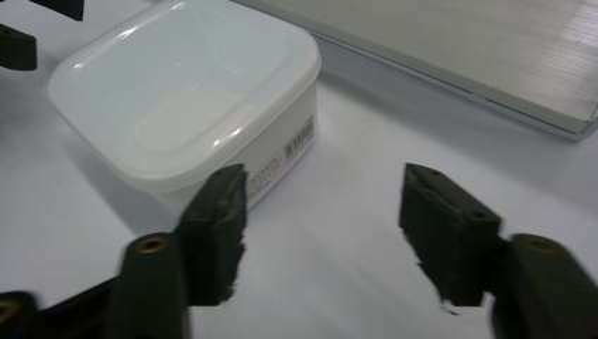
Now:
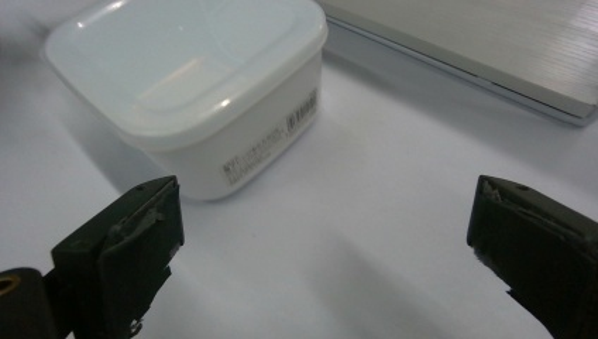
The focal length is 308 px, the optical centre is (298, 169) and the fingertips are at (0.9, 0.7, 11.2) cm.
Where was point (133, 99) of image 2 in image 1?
[134, 139]
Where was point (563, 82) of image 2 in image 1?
[555, 98]
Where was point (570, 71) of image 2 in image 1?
[563, 86]
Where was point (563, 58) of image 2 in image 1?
[555, 73]
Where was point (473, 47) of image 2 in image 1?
[465, 63]
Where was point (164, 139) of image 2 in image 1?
[168, 180]
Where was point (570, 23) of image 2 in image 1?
[562, 36]
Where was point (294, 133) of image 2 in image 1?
[292, 159]
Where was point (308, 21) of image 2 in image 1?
[302, 52]
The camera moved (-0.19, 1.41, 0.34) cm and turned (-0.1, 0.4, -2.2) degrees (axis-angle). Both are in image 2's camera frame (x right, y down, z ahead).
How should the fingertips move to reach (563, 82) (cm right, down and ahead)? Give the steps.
Match in image 1: (555, 98)
Lens distortion: small
Without the rotation = (555, 98) rotated by (0.1, -0.4, 2.2) degrees = (554, 108)
Parallax in y = 108 - 82 = 26 px
Pixels from centre = 108 - 169 = -61 px
Depth = (focal length * move down - pixels from centre * move ahead) / parallax = (308 * 1.41 - (-61) * 0.34) / 26 = (434.28 - (-20.74)) / 26 = 455.02 / 26 = 17.5 cm
Right of the camera ~ 15.2 cm
Down from the camera ~ -5.0 cm
From the fingertips = (right, down, depth) - fingertips = (15.2, -5.0, 17.5) - (0.9, 0.7, 11.2) = (14.3, -5.7, 6.3) cm
If I closed now, would that point be between the fingertips? no
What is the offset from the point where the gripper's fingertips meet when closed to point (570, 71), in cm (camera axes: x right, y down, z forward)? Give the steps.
Match in image 1: (563, 86)
Lens distortion: small
Without the rotation = (563, 86) rotated by (0.1, -0.4, 2.2) degrees = (562, 96)
Parallax in y = 96 - 71 = 25 px
Pixels from centre = 96 - 169 = -73 px
Depth = (focal length * move down - pixels from centre * move ahead) / parallax = (308 * 1.41 - (-73) * 0.34) / 25 = (434.28 - (-24.82)) / 25 = 459.1 / 25 = 18.4 cm
Right of the camera ~ 16.4 cm
Down from the camera ~ -5.9 cm
From the fingertips = (right, down, depth) - fingertips = (16.4, -5.9, 18.4) - (0.9, 0.7, 11.2) = (15.5, -6.6, 7.2) cm
If I closed now, would that point be between the fingertips? no
